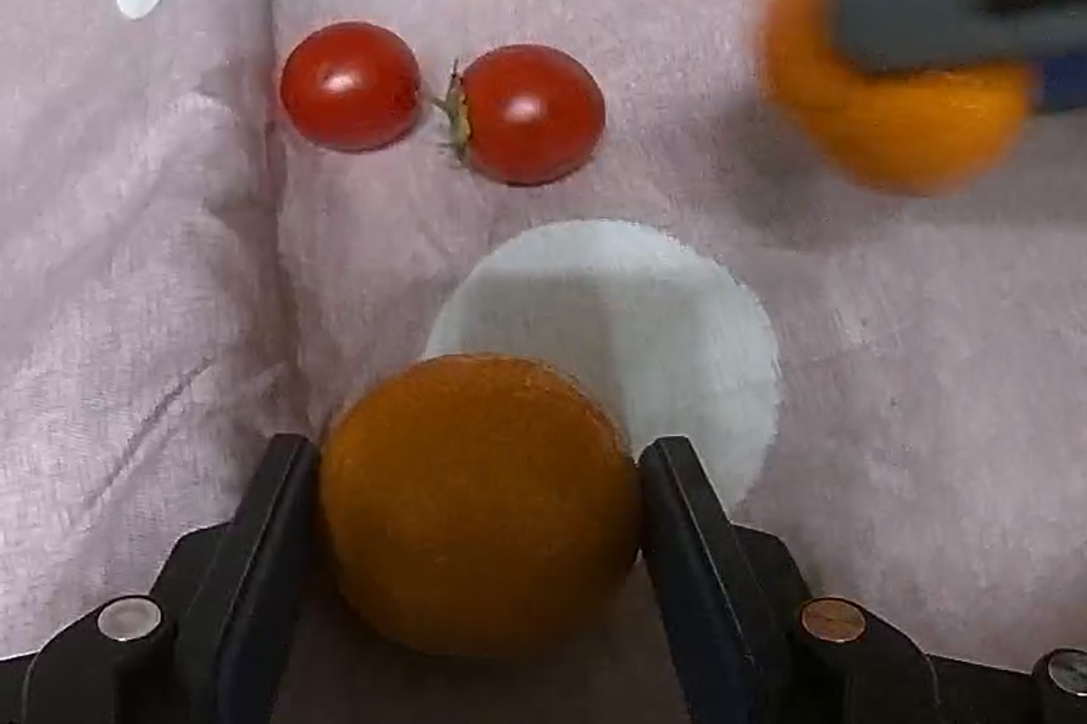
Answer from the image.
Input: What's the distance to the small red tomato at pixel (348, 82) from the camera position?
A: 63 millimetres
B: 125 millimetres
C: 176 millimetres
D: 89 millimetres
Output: C
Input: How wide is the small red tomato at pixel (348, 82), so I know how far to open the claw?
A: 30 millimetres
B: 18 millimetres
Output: A
